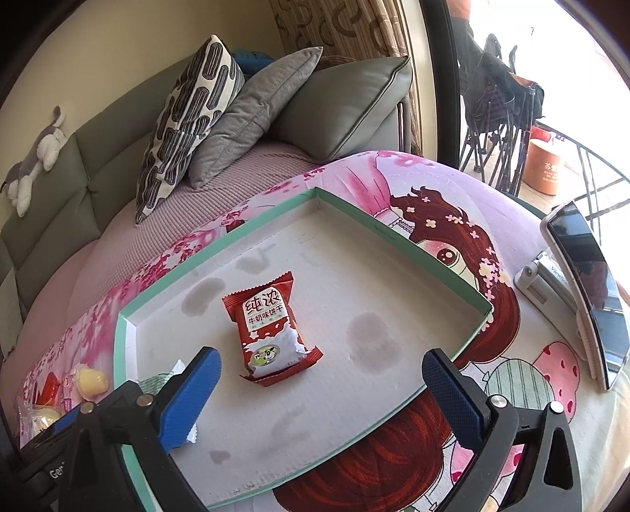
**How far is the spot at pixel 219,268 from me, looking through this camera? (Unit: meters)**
0.259 m

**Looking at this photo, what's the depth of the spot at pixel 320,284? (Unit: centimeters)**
21.3 cm

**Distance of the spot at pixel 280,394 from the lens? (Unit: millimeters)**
156 mm

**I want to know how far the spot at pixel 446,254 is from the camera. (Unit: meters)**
0.199 m

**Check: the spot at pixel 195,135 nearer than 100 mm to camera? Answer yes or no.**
no

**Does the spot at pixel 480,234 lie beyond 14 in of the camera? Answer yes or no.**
no

